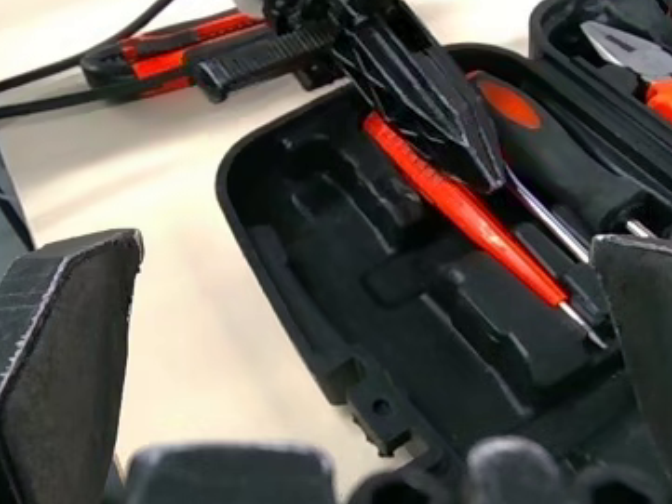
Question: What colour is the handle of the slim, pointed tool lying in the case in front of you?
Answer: The slim tool's handle is red-orange.

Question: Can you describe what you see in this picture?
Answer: An open black tool case with a slim red-orange tool, a thicker screwdriver-like handle and part of some pliers sits on a pale surface, with dark gripper parts around the view.

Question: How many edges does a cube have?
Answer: Twelve edges

Question: Is it the spot located at (172, 49) or the spot at pixel (380, 153) that's closer to the camera?
Answer: The spot at pixel (380, 153).

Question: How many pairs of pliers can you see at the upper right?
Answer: One, partly in view

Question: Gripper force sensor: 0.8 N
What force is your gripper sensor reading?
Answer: 0.8 N

